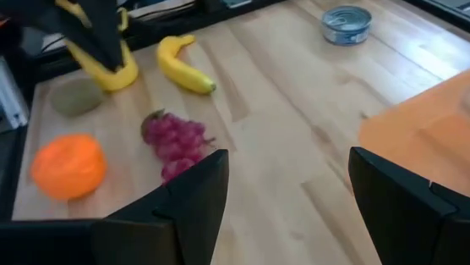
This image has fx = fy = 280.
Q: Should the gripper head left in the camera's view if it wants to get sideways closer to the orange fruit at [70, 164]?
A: yes
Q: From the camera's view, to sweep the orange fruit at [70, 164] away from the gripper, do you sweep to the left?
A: yes
